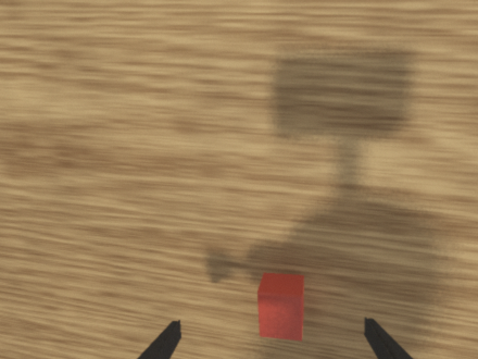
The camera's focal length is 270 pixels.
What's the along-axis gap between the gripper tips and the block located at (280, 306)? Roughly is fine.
3 cm.
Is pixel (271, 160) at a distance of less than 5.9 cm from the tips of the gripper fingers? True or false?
False.
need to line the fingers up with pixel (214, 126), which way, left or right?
Left.
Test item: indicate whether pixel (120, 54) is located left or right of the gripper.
Left.
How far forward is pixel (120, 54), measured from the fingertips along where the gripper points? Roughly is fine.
4 cm.
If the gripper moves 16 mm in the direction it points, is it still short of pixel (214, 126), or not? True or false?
True.
